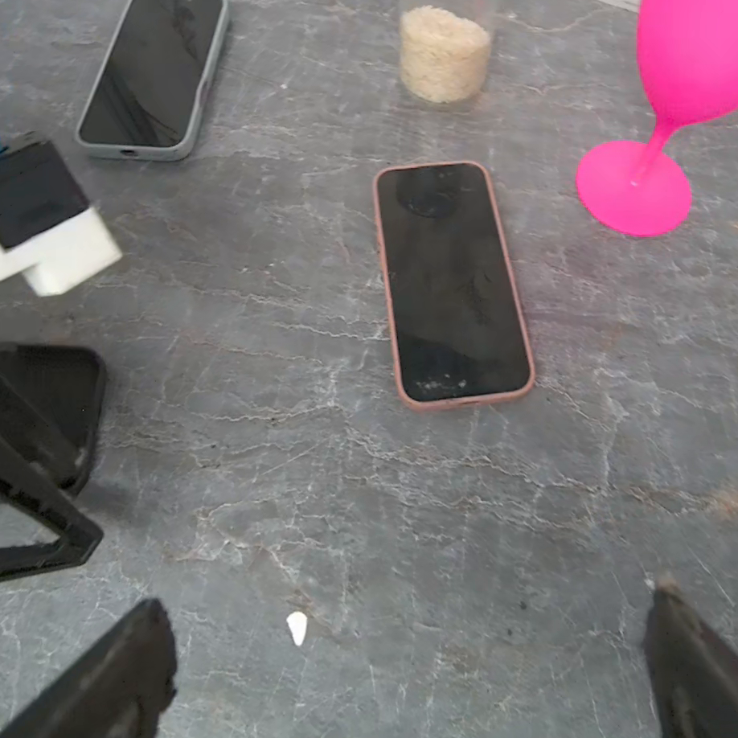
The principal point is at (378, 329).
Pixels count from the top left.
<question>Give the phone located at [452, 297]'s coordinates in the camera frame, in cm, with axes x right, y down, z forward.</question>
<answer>(2.7, -1.2, 30.8)</answer>
